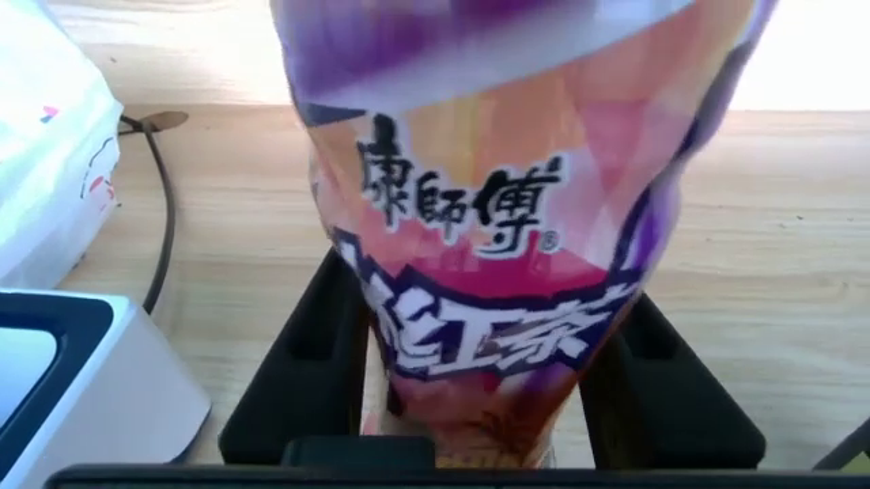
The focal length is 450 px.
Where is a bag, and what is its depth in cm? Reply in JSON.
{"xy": [59, 103], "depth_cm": 21.3}
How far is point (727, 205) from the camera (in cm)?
27.7
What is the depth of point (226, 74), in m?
0.42
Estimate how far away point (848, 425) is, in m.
0.17
